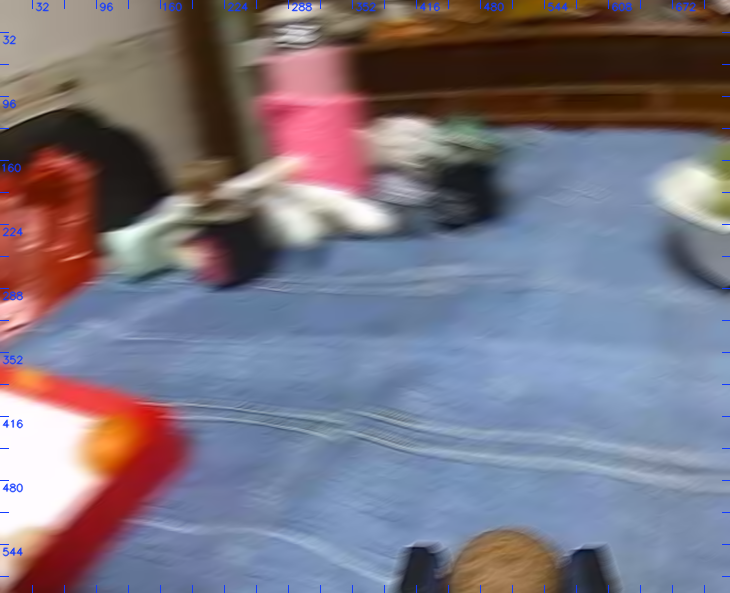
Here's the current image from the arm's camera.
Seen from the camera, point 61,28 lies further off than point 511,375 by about 124.7 cm.
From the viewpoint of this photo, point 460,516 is 24.2 cm away.
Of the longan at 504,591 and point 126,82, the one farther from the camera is point 126,82.
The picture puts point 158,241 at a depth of 52.9 cm.
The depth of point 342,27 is 138.1 cm.
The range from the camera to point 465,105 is 127.2 cm.
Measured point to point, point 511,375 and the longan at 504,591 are 21.7 cm apart.
